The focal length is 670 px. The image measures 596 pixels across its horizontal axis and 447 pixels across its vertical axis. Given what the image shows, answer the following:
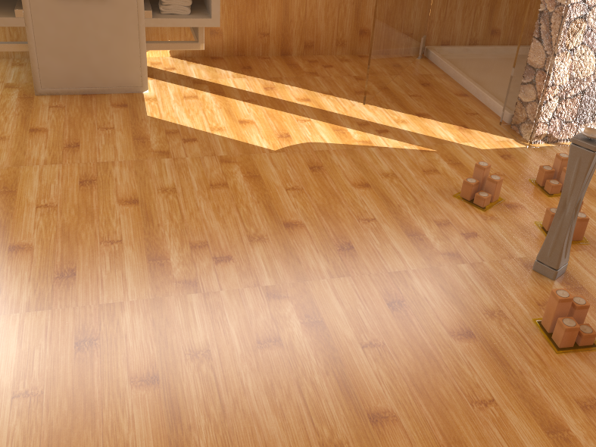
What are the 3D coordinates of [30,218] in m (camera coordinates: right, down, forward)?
(-0.84, -0.02, 2.16)

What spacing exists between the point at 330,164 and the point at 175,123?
710 millimetres

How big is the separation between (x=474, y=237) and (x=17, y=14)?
80.4 inches

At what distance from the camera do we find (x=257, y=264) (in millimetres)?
2022

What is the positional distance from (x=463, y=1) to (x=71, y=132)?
232 cm

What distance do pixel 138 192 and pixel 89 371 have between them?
85 cm

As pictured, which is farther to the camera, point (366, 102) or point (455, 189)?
point (366, 102)

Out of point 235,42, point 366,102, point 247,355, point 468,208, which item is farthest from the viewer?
point 235,42

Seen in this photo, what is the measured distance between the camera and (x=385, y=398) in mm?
1599

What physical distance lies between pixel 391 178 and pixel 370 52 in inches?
28.4

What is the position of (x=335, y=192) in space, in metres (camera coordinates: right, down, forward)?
(0.13, -0.11, 2.43)

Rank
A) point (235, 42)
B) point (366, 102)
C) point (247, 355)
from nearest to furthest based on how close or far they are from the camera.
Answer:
point (247, 355)
point (366, 102)
point (235, 42)

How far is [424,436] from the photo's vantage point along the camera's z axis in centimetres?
151

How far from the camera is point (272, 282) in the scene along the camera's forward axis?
1955 millimetres

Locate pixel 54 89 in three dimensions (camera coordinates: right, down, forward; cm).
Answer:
(-107, -59, 299)

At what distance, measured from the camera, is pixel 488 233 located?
2.26 m

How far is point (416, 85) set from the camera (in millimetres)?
3430

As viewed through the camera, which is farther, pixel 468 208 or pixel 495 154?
pixel 495 154

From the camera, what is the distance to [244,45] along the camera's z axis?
3604 millimetres

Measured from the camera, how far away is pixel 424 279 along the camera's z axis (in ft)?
6.60

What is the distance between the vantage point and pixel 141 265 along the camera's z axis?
6.51 ft

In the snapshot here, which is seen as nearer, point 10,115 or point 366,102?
point 10,115

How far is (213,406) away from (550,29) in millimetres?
2022
